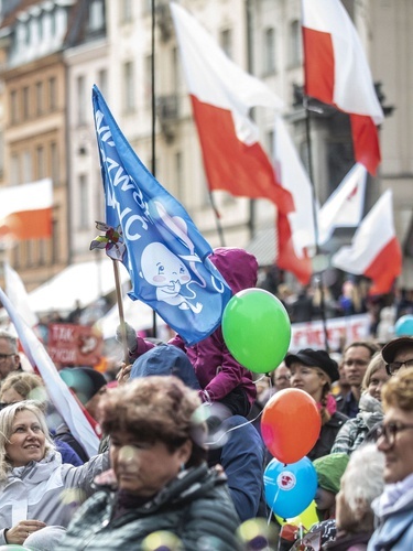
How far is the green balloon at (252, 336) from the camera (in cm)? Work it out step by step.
Endpoints: (256, 288), (256, 373)
True size ≈ 35.2 cm
Apparent size = 373 - 288 = 85 px
Focal length ≈ 2040 px
Distance from the camera = focal length * true size / apparent size = 2040 * 35.2 / 85 = 844.8 cm
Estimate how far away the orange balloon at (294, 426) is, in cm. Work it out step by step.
Endpoints: (291, 387), (291, 463)
True size ≈ 32.5 cm
Apparent size = 463 - 387 = 76 px
Distance from the camera = focal length * true size / apparent size = 2040 * 32.5 / 76 = 872.4 cm
